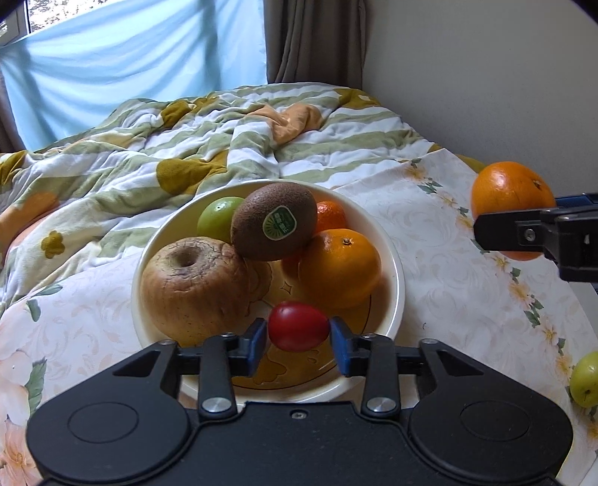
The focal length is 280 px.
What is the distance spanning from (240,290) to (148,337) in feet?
0.228

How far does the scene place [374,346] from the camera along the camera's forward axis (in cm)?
9.6

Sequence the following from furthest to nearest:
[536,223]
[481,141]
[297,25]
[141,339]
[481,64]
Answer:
[297,25], [481,141], [481,64], [141,339], [536,223]

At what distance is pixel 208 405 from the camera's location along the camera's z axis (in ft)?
0.199

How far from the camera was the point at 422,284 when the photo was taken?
0.222m

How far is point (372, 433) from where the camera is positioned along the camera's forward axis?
0.052 metres

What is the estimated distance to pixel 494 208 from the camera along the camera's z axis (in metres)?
0.110

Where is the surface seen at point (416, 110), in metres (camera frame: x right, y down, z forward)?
(0.446, -0.573, 0.880)

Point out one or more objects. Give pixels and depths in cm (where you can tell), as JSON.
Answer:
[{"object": "wrinkled brown apple", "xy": [194, 284], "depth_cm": 14.0}, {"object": "kiwi", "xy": [274, 220], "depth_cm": 15.5}, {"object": "small red fruit", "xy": [299, 325], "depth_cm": 13.4}, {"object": "loose green fruit", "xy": [585, 379]}, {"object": "cream bowl", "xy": [396, 284], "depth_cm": 18.3}, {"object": "floral cloth", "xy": [448, 261], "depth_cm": 23.7}]

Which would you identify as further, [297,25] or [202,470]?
[297,25]

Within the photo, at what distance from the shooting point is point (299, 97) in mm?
876

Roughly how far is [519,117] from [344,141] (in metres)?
0.528

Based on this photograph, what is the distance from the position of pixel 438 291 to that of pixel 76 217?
0.668m

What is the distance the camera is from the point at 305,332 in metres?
0.134

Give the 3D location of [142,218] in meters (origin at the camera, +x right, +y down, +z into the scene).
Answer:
(-0.331, -0.091, 0.520)

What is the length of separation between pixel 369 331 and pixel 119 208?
0.573 metres

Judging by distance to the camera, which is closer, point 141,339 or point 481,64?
point 141,339

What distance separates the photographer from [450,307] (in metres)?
0.208
